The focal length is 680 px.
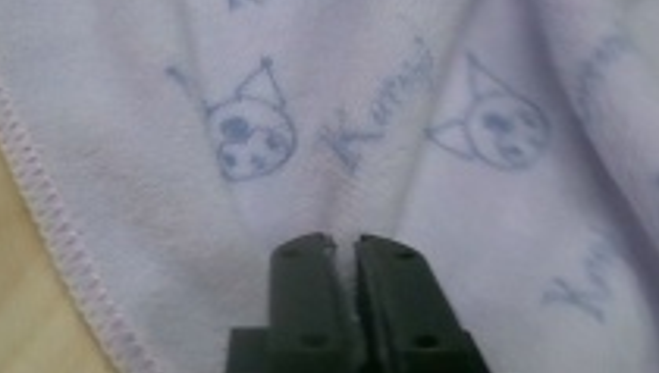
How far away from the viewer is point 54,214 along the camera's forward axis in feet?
0.314

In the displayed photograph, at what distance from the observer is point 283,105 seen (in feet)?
0.415

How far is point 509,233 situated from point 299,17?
0.197ft

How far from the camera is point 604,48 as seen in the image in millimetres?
150

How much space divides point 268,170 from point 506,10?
0.081 m

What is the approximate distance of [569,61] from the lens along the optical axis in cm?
15.2

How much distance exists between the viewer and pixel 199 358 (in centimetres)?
9.1

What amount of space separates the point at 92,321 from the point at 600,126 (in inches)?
4.09

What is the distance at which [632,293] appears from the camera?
0.397 feet

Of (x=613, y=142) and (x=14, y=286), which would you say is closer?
(x=14, y=286)

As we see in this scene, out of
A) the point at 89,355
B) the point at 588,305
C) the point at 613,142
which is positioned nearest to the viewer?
the point at 89,355

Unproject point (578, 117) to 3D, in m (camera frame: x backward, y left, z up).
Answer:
(-0.147, -0.051, 0.014)

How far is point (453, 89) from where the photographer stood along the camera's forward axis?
0.145 meters

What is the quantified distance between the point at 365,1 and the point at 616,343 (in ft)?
0.277

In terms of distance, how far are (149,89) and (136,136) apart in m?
0.012

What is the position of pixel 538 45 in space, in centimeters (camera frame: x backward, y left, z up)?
(-16.2, -4.7, 3.2)

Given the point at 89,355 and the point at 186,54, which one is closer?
the point at 89,355

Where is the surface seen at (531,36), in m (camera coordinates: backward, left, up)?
(-0.163, -0.046, 0.034)

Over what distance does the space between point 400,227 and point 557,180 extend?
0.038 m

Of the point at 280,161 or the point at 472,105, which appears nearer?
the point at 280,161

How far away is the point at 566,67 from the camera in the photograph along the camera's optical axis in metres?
0.153

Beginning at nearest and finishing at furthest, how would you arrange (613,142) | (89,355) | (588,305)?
(89,355), (588,305), (613,142)

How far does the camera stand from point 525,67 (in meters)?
0.156
